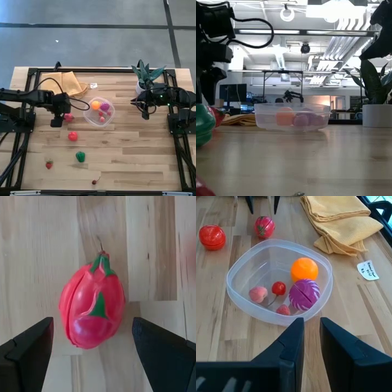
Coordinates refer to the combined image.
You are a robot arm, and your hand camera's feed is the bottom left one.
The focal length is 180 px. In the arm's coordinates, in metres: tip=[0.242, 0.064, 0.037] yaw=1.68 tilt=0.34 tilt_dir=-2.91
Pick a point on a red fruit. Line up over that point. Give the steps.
Red fruit: pixel (91, 309)
Going straight down, the gripper lands at: (96, 325)
Gap right in the image ≈ -0.004 m
Gap up in the image ≈ 0.010 m
Image right, in the arm's axes = (cos(yaw), sin(yaw)) = (cos(1.68), sin(1.68)) = (-0.109, 0.994)
Image up, in the arm's axes = (-sin(yaw), cos(yaw)) = (-0.994, -0.109)
Move = gap right × image right + gap up × image up = -0.004 × (-0.109, 0.994) + 0.010 × (-0.994, -0.109) = (-0.010, -0.005) m
Goal = tip + move = (0.242, 0.064) + (-0.010, -0.005) = (0.232, 0.059) m
Distance to move = √((-0.010)² + (-0.005)²) = 0.011 m
Already lined up (within 0.02 m)? 0.011 < 0.02, so yes
